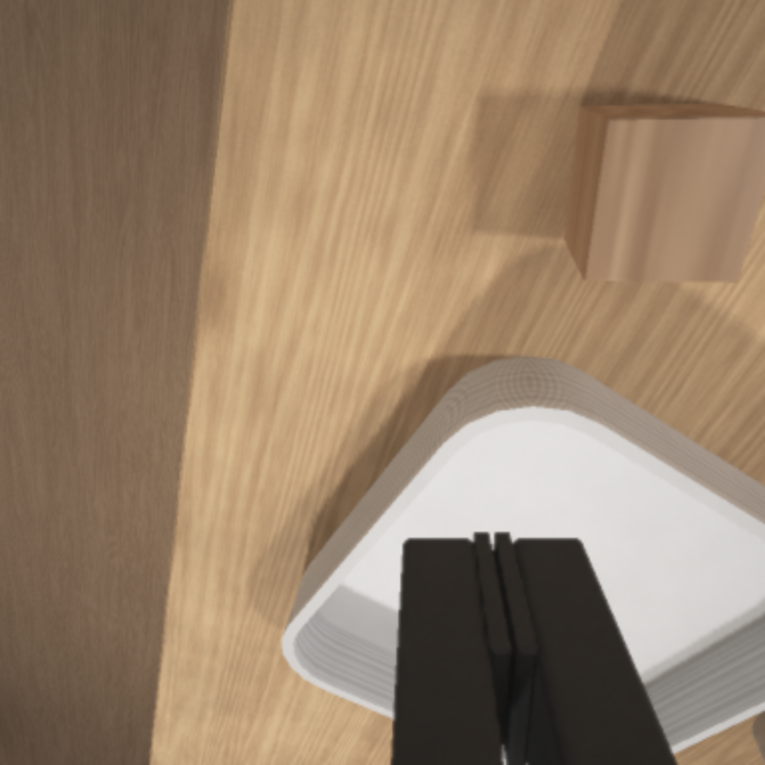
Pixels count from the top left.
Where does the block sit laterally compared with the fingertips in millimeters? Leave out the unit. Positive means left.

-43

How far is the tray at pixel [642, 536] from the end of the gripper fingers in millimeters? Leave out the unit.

157

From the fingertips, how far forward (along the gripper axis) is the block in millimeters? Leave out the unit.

59

